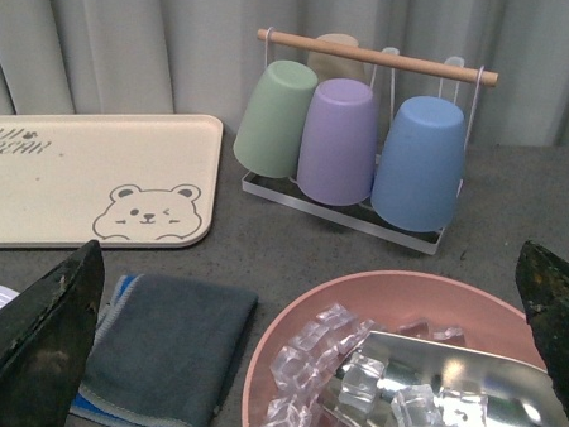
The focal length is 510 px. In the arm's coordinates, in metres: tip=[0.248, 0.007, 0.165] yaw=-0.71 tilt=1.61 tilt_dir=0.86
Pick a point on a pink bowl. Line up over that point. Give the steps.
Pink bowl: pixel (393, 298)
Where the gripper would land: below the image
Offset right in the image ≈ 0.080 m
Offset up in the image ≈ 0.177 m
Image right, in the arm's axes = (cos(yaw), sin(yaw)) = (cos(-0.71), sin(-0.71)) = (0.758, -0.652)
Image up, in the arm's axes = (-sin(yaw), cos(yaw)) = (0.652, 0.758)
Move = offset right · image right + offset up · image up = 0.080 · (0.758, -0.652) + 0.177 · (0.652, 0.758) = (0.176, 0.082) m
Goal = tip + move = (0.248, 0.007) + (0.176, 0.082) = (0.424, 0.089) m
Distance to move = √(0.176² + 0.082²) = 0.194 m
Lined up to begin with (within 0.02 m)? 0.194 ≥ 0.02, so no
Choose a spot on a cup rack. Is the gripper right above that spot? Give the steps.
Cup rack: pixel (360, 217)
Where the gripper would land: below the image
Offset right in the image ≈ 0.091 m
Offset up in the image ≈ 0.345 m
Image right, in the arm's axes = (cos(yaw), sin(yaw)) = (cos(-0.71), sin(-0.71)) = (0.758, -0.652)
Image up, in the arm's axes = (-sin(yaw), cos(yaw)) = (0.652, 0.758)
Move = offset right · image right + offset up · image up = 0.091 · (0.758, -0.652) + 0.345 · (0.652, 0.758) = (0.294, 0.202) m
Goal = tip + move = (0.248, 0.007) + (0.294, 0.202) = (0.542, 0.209) m
Distance to move = √(0.294² + 0.202²) = 0.357 m
Lined up (within 0.02 m)? 0.357 ≥ 0.02, so no
